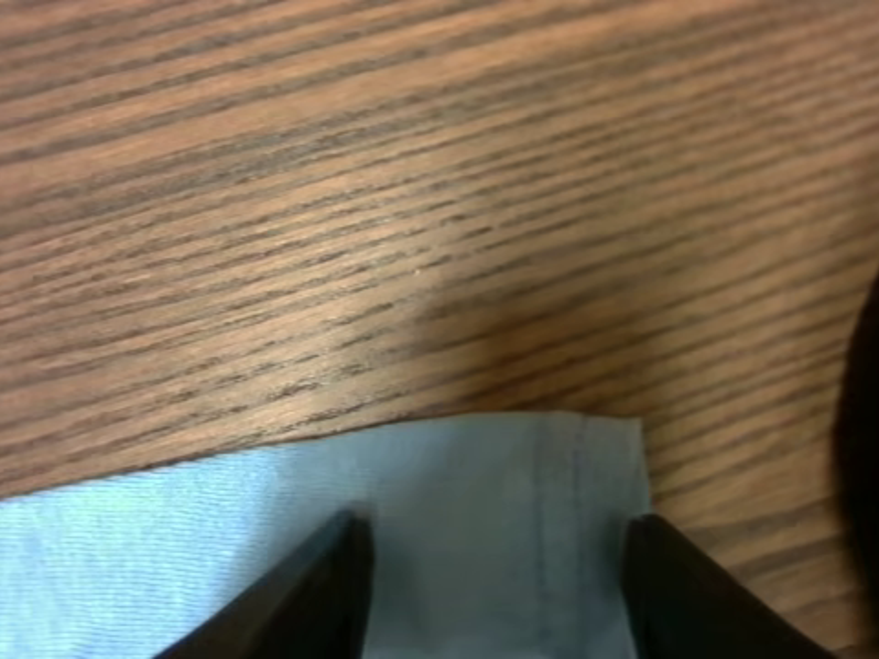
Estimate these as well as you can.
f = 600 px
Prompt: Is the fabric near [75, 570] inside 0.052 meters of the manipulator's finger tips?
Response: nope

